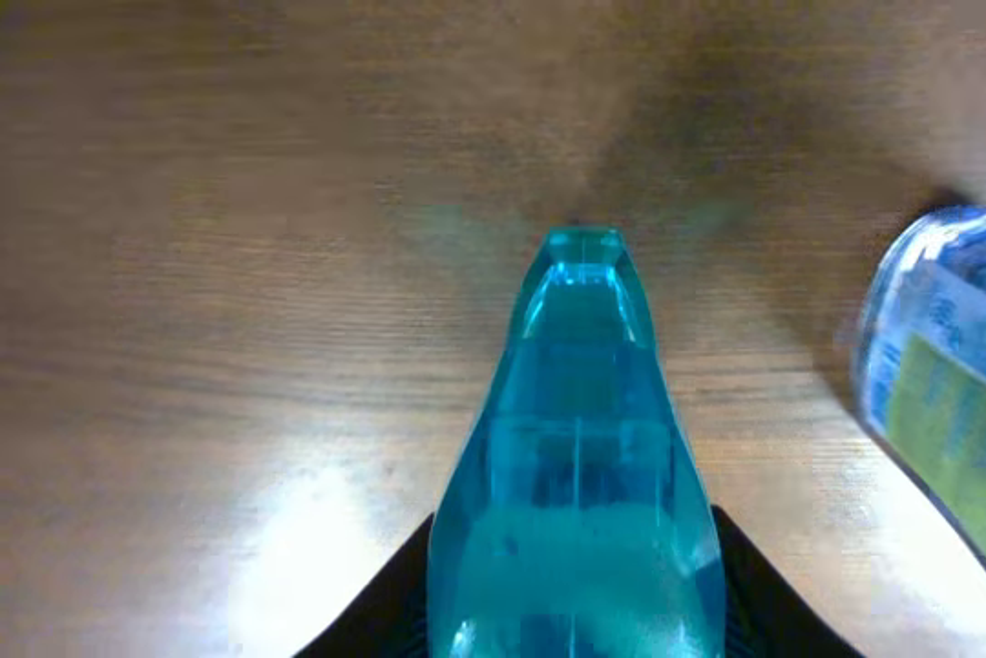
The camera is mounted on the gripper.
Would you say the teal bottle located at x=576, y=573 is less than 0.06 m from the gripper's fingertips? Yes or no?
yes
